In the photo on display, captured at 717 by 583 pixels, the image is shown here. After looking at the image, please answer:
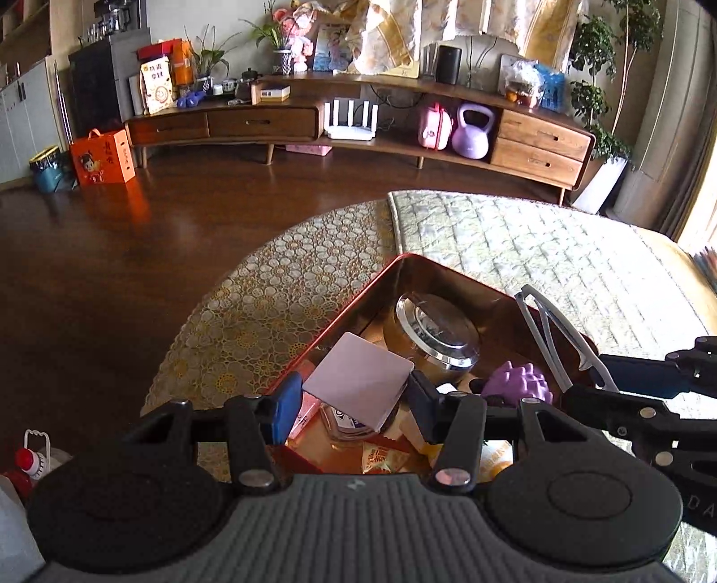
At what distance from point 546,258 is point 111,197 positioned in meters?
1.981

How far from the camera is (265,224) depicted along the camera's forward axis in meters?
1.273

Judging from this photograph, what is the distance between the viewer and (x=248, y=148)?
69.90 inches

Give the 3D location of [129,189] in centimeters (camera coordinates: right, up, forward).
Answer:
(-125.3, 61.0, 148.7)

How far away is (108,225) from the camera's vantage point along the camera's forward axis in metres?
1.260

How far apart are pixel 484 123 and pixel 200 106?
1416 millimetres

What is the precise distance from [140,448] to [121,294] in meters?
1.206

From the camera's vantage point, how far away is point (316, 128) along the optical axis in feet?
4.729

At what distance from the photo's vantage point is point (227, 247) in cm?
116.9

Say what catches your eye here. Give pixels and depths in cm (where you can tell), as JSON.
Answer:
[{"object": "gold lace cloth", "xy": [269, 287]}, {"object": "purple knobbly toy", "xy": [520, 381], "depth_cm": 19.6}, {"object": "quilted mat", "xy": [538, 251], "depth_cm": 39.4}, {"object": "round metal-lidded jar", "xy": [435, 328], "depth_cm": 23.6}, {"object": "dark wood floor", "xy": [135, 251], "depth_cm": 113.7}, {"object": "long wooden sideboard", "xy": [265, 123], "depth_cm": 142.5}]

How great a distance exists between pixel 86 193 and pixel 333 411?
2198 millimetres

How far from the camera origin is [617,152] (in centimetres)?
119.6

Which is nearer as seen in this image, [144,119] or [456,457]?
[456,457]

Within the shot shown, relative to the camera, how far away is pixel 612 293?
35.0 cm

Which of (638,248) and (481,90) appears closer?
(638,248)

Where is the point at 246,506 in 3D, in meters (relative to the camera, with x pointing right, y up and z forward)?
(-0.019, -0.036, 0.049)

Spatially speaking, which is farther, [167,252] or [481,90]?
[481,90]

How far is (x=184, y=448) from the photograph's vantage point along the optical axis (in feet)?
0.214
